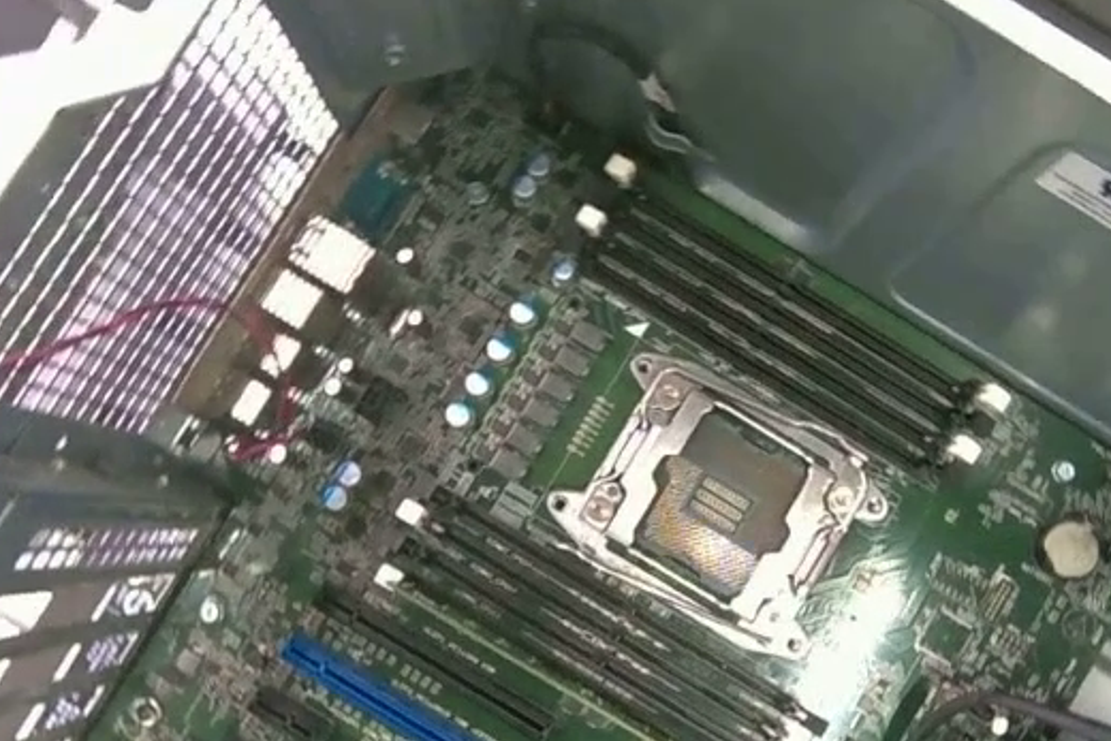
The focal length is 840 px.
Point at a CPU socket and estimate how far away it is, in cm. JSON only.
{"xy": [718, 505], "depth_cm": 29.4}
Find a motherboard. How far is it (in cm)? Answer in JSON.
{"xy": [624, 500], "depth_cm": 28.8}
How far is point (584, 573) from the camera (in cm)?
29.0
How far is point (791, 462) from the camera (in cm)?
29.5
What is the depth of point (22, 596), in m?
0.206
